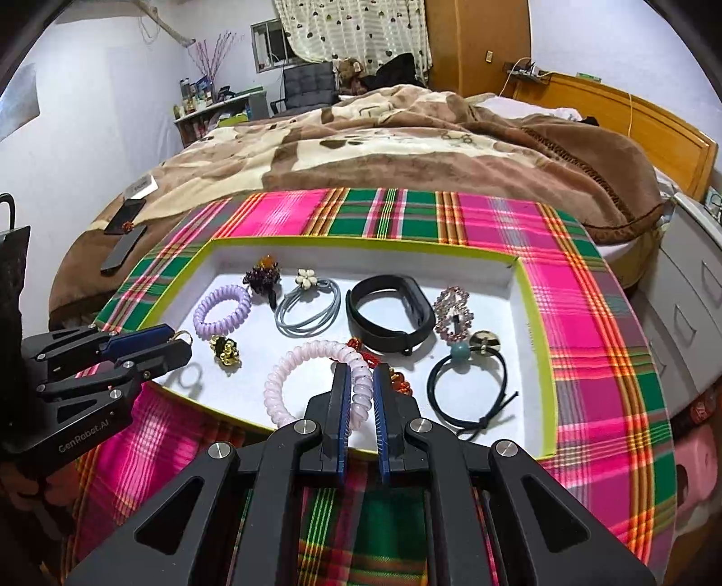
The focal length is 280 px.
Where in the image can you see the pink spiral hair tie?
(316, 379)

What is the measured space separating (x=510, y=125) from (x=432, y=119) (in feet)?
0.963

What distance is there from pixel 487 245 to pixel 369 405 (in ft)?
0.680

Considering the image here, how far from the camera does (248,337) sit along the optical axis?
0.196m

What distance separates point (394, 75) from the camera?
1.707 meters

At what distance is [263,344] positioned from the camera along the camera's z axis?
0.190 m

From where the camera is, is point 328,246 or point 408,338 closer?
point 408,338

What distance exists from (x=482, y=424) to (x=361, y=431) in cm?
6.8

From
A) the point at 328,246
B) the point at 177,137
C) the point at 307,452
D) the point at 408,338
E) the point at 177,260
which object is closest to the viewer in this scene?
the point at 307,452

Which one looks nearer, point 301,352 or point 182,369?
point 301,352

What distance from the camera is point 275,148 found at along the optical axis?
2.356 feet

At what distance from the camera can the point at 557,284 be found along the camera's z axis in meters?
0.207

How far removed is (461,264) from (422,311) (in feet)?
0.194

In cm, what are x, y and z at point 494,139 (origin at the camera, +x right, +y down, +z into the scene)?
(46.0, -55.1, 74.2)

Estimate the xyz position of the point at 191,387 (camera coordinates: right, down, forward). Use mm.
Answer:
(-121, 62, 167)

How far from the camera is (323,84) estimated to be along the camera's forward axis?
1.788m

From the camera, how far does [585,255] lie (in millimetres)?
233

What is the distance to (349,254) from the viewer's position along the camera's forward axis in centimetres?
22.3
